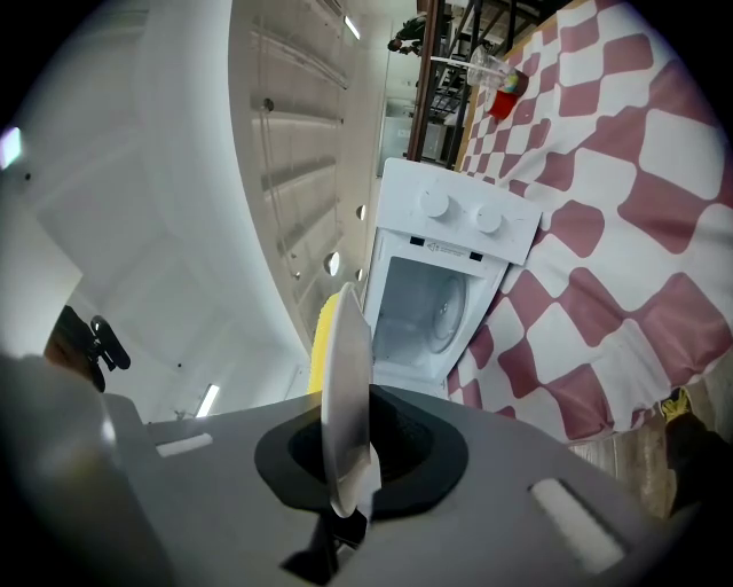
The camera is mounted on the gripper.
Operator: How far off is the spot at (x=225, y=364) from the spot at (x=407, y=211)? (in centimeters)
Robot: Between the spot at (x=407, y=211) and the spot at (x=225, y=364), the distance is 344.9 cm.
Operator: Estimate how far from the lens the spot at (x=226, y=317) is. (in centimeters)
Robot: In camera coordinates, the spot at (x=226, y=317) has a depth of 239.4 cm.
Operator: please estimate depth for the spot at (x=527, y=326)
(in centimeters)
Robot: From the viewpoint of this photo, the spot at (x=527, y=326) is 20.7 cm away.
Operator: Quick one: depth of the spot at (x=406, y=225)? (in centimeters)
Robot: The spot at (x=406, y=225) has a depth from the camera of 22.9 cm.
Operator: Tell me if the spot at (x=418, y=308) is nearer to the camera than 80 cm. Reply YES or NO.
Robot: YES
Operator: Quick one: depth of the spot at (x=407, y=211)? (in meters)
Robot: The spot at (x=407, y=211) sits 0.219 m from the camera.
